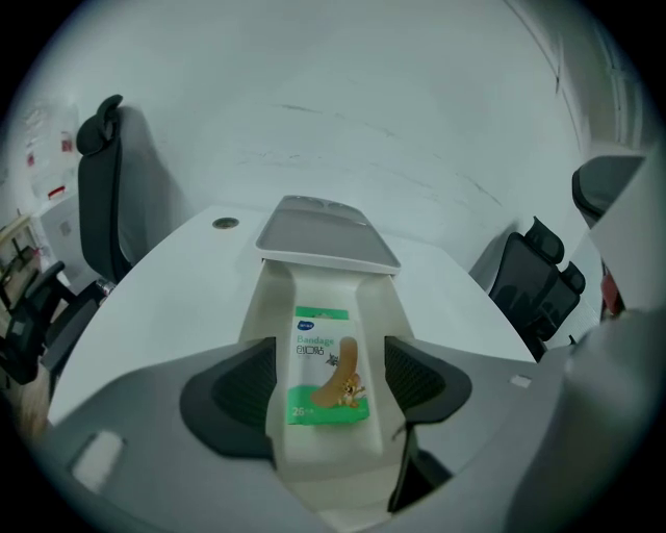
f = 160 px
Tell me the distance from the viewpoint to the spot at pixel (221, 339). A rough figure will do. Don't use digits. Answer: One hundred fifty-seven millimetres
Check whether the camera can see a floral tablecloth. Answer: No
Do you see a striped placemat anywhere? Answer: No
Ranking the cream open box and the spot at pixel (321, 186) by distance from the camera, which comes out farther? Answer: The spot at pixel (321, 186)
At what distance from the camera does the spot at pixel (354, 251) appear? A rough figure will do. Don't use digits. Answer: Two hundred thirteen millimetres
